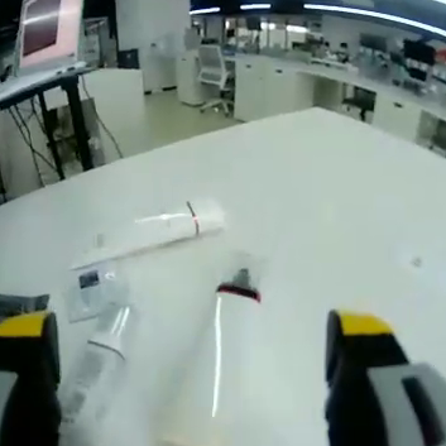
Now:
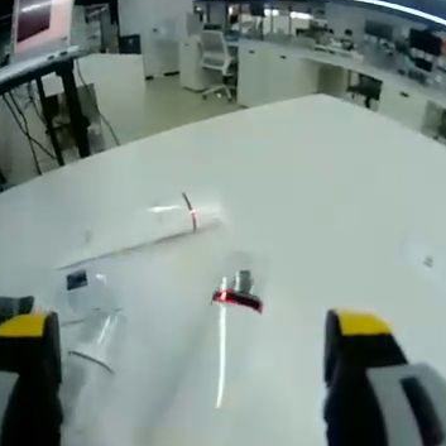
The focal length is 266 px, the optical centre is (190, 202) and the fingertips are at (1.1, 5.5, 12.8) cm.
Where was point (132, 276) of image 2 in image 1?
[141, 275]
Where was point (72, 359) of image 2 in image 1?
[89, 348]
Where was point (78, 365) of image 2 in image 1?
[94, 354]
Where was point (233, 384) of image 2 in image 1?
[236, 374]
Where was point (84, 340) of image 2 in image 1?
[100, 330]
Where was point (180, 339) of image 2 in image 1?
[186, 332]
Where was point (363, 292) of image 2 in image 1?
[359, 291]
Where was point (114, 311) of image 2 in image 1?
[126, 306]
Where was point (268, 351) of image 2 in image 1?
[267, 343]
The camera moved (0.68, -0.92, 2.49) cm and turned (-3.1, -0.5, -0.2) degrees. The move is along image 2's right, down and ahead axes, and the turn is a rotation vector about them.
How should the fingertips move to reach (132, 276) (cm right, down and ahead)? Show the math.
Same point in image 1: (141, 275)
Lens distortion: small
Corrected for the turn = (141, 275) rotated by (3.1, 0.5, 0.2) degrees = (144, 259)
Parallax in y = 259 - 276 = -17 px
Pixels from centre = 259 - 202 = 57 px
Depth = (focal length * move down - pixels from centre * move ahead) / parallax = (266 * (-0.92) - 57 * 2.49) / (-17) = (-244.72 - 141.93) / (-17) = -386.65 / (-17) = 22.7 cm
Right of the camera: about -5.3 cm
Down from the camera: about 6.6 cm
Offset = (right, down, depth) - fingertips = (-5.3, 6.6, 22.7) - (1.1, 5.5, 12.8) = (-6.4, 1.1, 9.9) cm
Between the fingers? no
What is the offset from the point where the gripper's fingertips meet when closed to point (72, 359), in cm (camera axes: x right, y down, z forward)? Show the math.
Same point in image 1: (89, 348)
Lens distortion: too large to triangulate
Estimated depth: about 15.4 cm
Right of the camera: about -8.6 cm
Down from the camera: about 11.4 cm
Offset = (right, down, depth) - fingertips = (-8.6, 11.4, 15.4) - (1.1, 5.5, 12.8) = (-9.7, 5.9, 2.6) cm
Between the fingers? no
